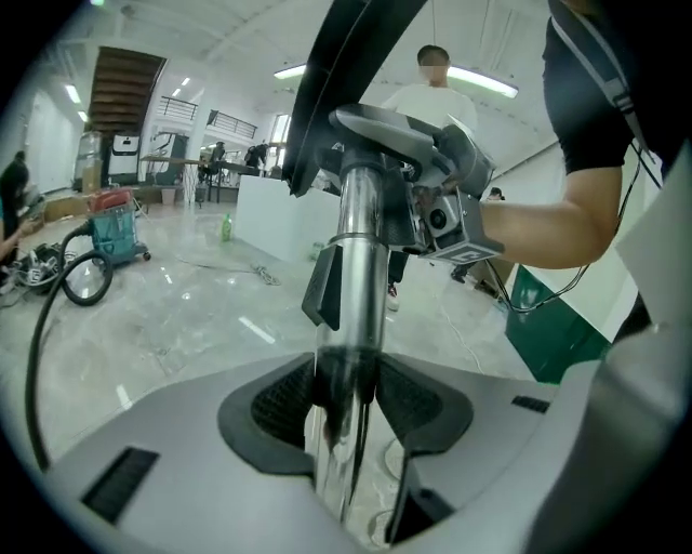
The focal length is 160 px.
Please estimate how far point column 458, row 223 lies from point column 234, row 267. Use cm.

My estimate is 110.1cm.

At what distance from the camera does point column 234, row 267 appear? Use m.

Around 0.892m.

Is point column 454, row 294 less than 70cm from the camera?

Nope

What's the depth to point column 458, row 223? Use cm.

Roughly 11.4cm.

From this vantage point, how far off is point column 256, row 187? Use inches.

Roughly 43.1in.

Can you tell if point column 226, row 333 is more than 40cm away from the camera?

Yep

